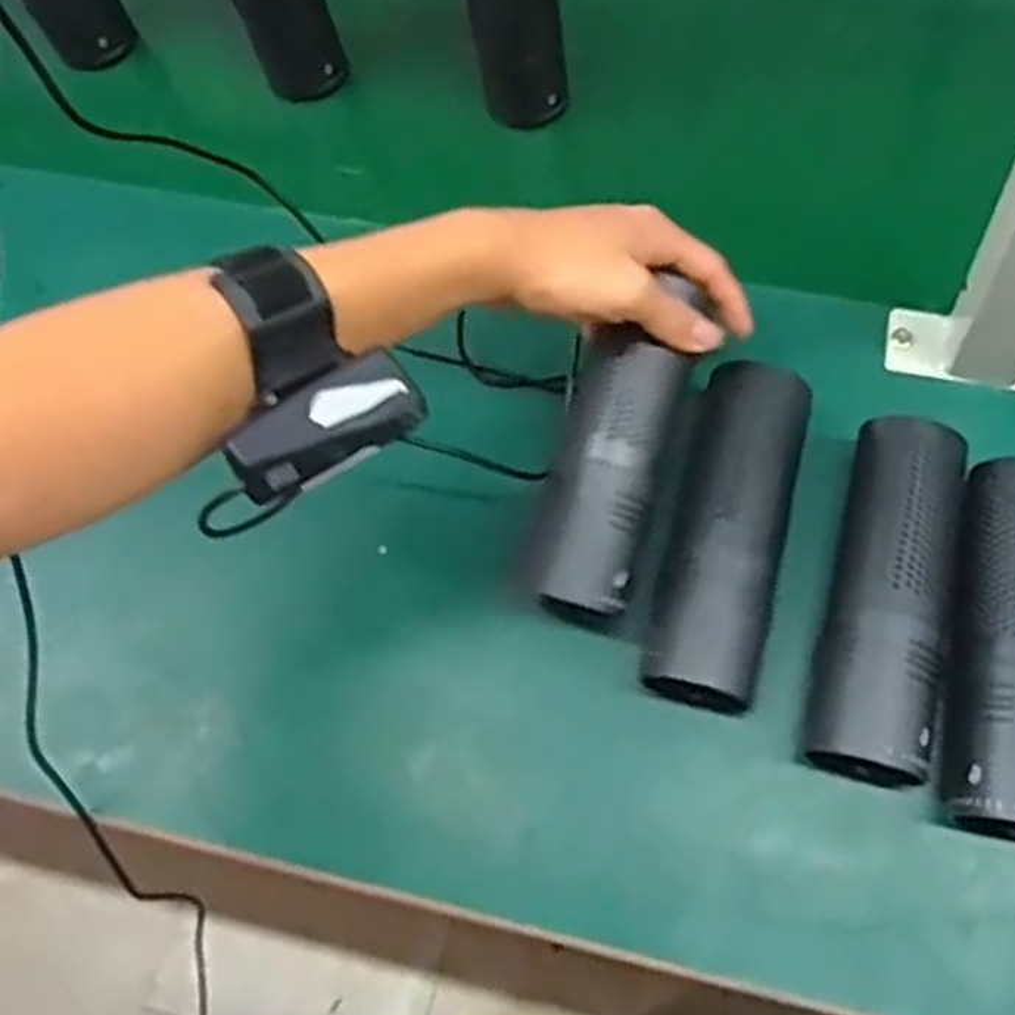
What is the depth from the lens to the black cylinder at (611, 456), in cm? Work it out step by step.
Opposite edges: (643, 334), (563, 616)
True size across the line of sight ≈ 14.2 cm
Size in the image = √((643 − 563)² + (616 − 334)²) = 293 px
Focal length ≈ 1050 px
Depth = focal length × true size / size in the image = 1050 × 14.2 / 293 = 50.9 cm
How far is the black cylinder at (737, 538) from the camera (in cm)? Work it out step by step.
Opposite edges: (762, 363), (691, 706)
True size across the line of sight ≈ 17.2 cm
Size in the image = √((762 − 691)² + (706 − 363)²) = 350 px
Depth = focal length × true size / size in the image = 1050 × 17.2 / 350 = 51.6 cm
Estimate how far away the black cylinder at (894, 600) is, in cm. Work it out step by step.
Opposite edges: (913, 417), (860, 778)
True size across the line of sight ≈ 17.2 cm
Size in the image = √((913 − 860)² + (778 − 417)²) = 365 px
Depth = focal length × true size / size in the image = 1050 × 17.2 / 365 = 49.5 cm
